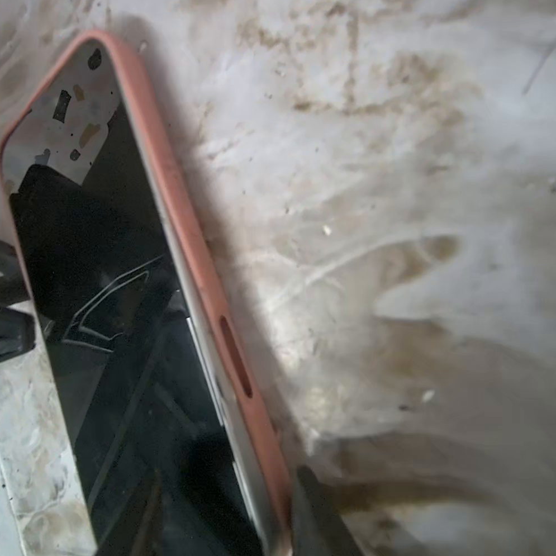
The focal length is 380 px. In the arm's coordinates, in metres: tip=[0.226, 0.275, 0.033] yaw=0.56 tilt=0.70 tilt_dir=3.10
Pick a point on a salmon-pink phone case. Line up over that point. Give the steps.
Salmon-pink phone case: at (243, 414)
Where the gripper would land: (223, 487)
Offset right in the picture: about 0.004 m
Offset up in the picture: about 0.018 m
Picture right, in the arm's axes = (cos(yaw), sin(yaw)) = (cos(0.56), sin(0.56)) = (0.847, 0.531)
Picture up, in the arm's axes = (-sin(yaw), cos(yaw)) = (-0.531, 0.847)
Move = offset right * picture right + offset up * picture up = 0.004 * (0.847, 0.531) + 0.018 * (-0.531, 0.847) = (-0.006, 0.017) m
Target = tip + move = (0.226, 0.275) + (-0.006, 0.017) = (0.220, 0.292) m
Distance to move = sqrt((-0.006)^2 + 0.017^2) = 0.018 m
Lined up before moving (within 0.02 m)? 0.018 < 0.02, so yes
